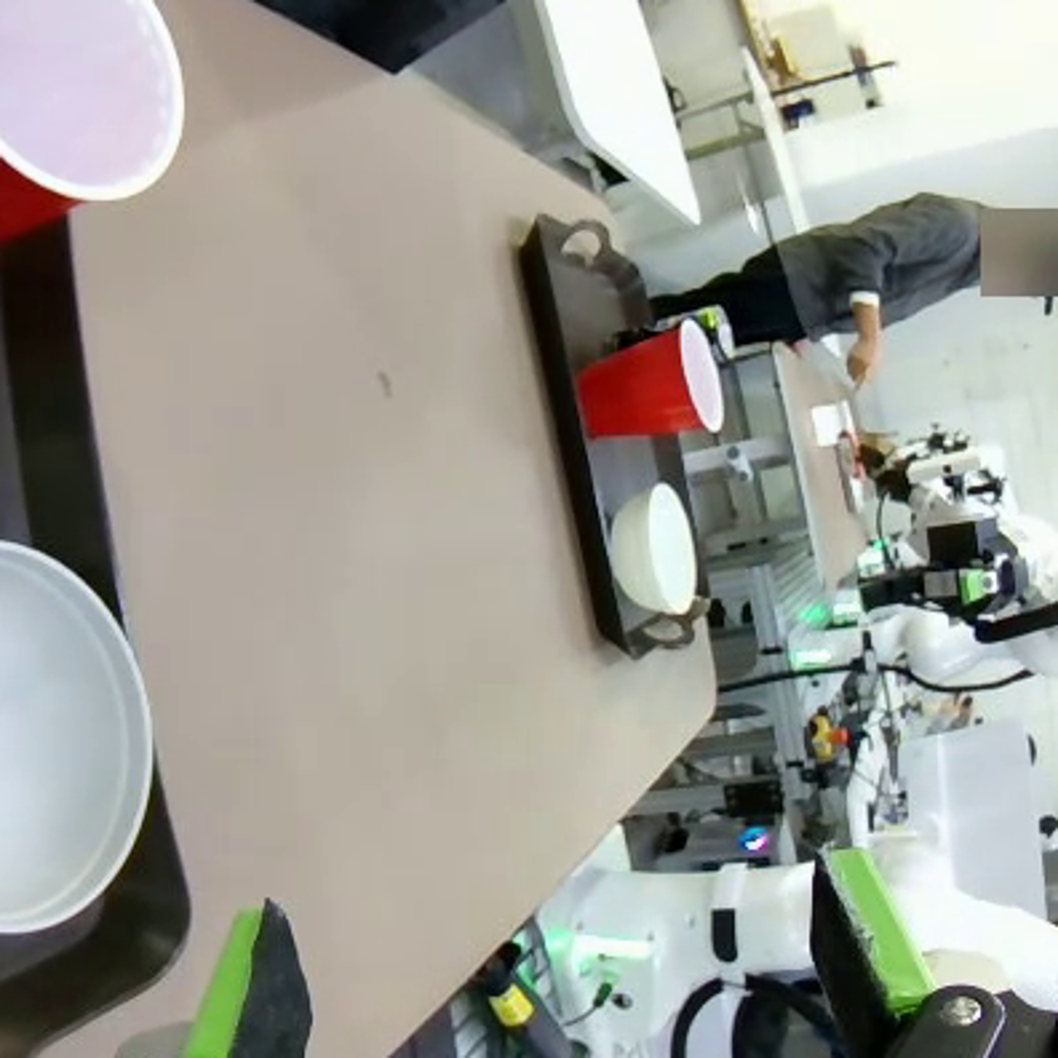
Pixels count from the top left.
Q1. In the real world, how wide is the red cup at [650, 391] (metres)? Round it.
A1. Maybe 0.08 m.

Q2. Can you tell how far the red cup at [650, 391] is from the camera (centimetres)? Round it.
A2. It's 81 cm away.

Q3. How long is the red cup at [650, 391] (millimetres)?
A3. I'd guess 125 mm.

